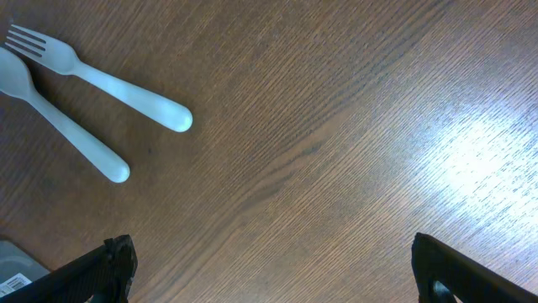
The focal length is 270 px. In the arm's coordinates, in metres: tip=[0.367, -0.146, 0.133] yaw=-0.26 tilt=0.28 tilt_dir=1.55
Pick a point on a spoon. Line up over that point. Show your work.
Spoon: pixel (18, 87)
Spot straight below the gripper: (278, 166)
Error right in the picture ≈ -0.221 m
Error up in the picture ≈ 0.065 m
Picture right, in the arm's axes = (cos(yaw), sin(yaw)) = (cos(-0.26), sin(-0.26)) = (0.966, -0.257)
Picture up, in the arm's axes = (-sin(yaw), cos(yaw)) = (0.257, 0.966)
Move = error right × picture right + error up × picture up = -0.221 × (0.966, -0.257) + 0.065 × (0.257, 0.966) = (-0.197, 0.120) m
Goal = tip + move = (0.367, -0.146) + (-0.197, 0.120) = (0.170, -0.026) m
Length of the move = √((-0.197)² + 0.120²) = 0.231 m
Lined up before moving (within 0.02 m)? 0.231 ≥ 0.02, so no
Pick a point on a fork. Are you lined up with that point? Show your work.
Fork: pixel (56, 57)
Spot straight below the gripper: (278, 166)
Error right in the picture ≈ -0.184 m
Error up in the picture ≈ 0.090 m
Picture right, in the arm's axes = (cos(yaw), sin(yaw)) = (cos(-0.26), sin(-0.26)) = (0.966, -0.257)
Picture up, in the arm's axes = (-sin(yaw), cos(yaw)) = (0.257, 0.966)
Move = error right × picture right + error up × picture up = -0.184 × (0.966, -0.257) + 0.090 × (0.257, 0.966) = (-0.155, 0.134) m
Goal = tip + move = (0.367, -0.146) + (-0.155, 0.134) = (0.212, -0.012) m
Length of the move = √((-0.155)² + 0.134²) = 0.205 m
Lined up (within 0.02 m)? 0.205 ≥ 0.02, so no
